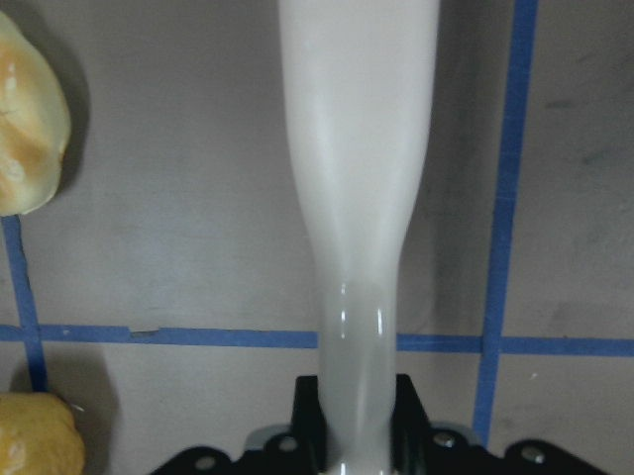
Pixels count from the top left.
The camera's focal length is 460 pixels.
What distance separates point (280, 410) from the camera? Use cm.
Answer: Maybe 25.2 cm.
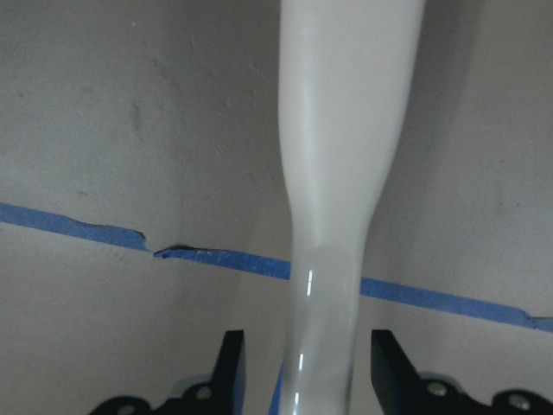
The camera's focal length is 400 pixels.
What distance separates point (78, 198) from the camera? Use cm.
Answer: Maybe 18.4 cm.
